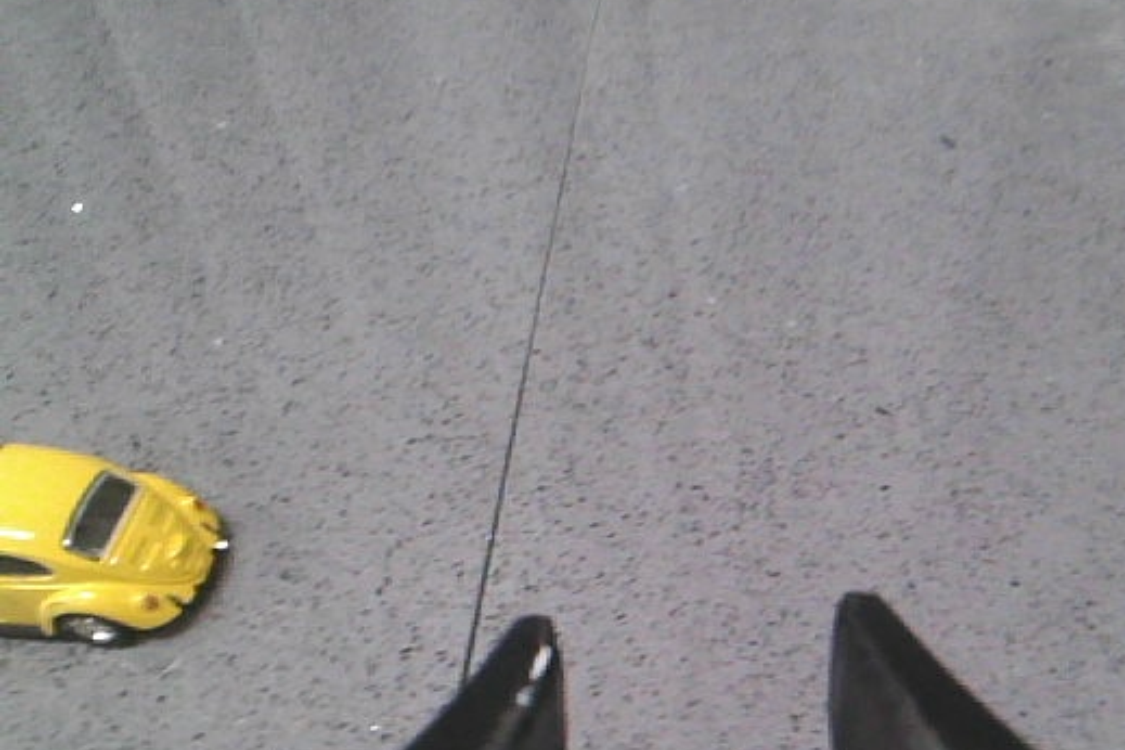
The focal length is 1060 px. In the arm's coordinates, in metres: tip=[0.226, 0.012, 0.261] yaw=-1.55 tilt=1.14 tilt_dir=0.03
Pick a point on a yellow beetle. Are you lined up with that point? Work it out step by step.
Yellow beetle: at (109, 547)
Going straight down, the gripper lands: below the picture
Error right in the picture ≈ -0.160 m
Error up in the picture ≈ 0.113 m
Picture right, in the arm's axes = (cos(yaw), sin(yaw)) = (cos(-1.55), sin(-1.55)) = (0.021, -1.000)
Picture up, in the arm's axes = (-sin(yaw), cos(yaw)) = (1.000, 0.021)
Move = error right · picture right + error up · picture up = -0.160 · (0.021, -1.000) + 0.113 · (1.000, 0.021) = (0.110, 0.162) m
Target = tip + move = (0.226, 0.012) + (0.110, 0.162) = (0.336, 0.174) m
Distance to move = √(0.110² + 0.162²) = 0.196 m
Lined up (within 0.02 m)? 0.196 ≥ 0.02, so no
